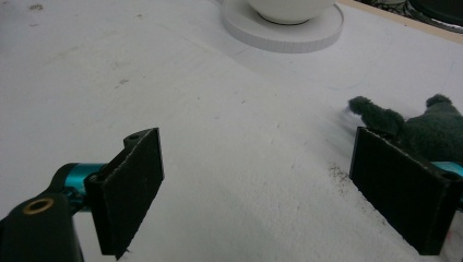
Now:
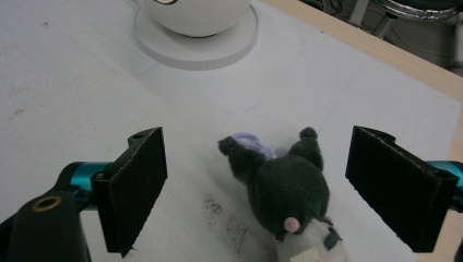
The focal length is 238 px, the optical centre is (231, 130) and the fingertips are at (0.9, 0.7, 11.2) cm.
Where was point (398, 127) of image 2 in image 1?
out of view
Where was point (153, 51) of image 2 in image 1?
[246, 33]
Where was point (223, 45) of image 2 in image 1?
[313, 31]
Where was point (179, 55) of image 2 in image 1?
[272, 37]
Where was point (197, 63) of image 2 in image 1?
[291, 45]
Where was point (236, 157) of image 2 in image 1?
[376, 113]
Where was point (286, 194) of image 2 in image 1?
[461, 142]
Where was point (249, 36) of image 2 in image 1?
[337, 25]
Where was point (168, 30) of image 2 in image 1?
[259, 16]
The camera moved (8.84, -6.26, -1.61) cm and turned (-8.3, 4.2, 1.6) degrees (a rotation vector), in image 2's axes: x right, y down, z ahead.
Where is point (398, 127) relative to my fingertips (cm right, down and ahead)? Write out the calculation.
Match in image 1: out of view, so can't triangulate
Depth ≈ 26.6 cm
Right of the camera = (x - centre x) * depth / focal length = (398 - 231) * 26.6 / 238 = 18.7 cm
Down from the camera = (y - centre y) * depth / focal length = (127 - 130) * 26.6 / 238 = -0.3 cm
From the fingertips = (right, down, depth) - fingertips = (18.7, -0.3, 26.6) - (0.9, 0.7, 11.2) = (17.8, -1.0, 15.4) cm
Is that point where the fingertips would close? no
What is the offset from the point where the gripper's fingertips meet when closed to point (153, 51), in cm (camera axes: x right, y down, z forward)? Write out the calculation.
Match in image 1: (246, 33)
Lens distortion: small
With the camera's turn undone = (246, 33) rotated by (8.3, -4.2, -1.6) degrees = (226, -10)
Shift in x = 226 - 153 = 73 px
Pixels from centre = 226 - 231 = -5 px
Depth = (focal length * move right - pixels from centre * move ahead) / shift = (238 * 8.84 - (-5) * (-1.61)) / 73 = (2103.92 - 8.05) / 73 = 2095.87 / 73 = 28.7 cm
Right of the camera = (x - centre x) * depth / focal length = (153 - 231) * 28.7 / 238 = -9.4 cm
Down from the camera = (y - centre y) * depth / focal length = (51 - 130) * 28.7 / 238 = -9.5 cm
From the fingertips = (right, down, depth) - fingertips = (-9.4, -9.5, 28.7) - (0.9, 0.7, 11.2) = (-10.3, -10.2, 17.5) cm
Is that point where the fingertips would close? no
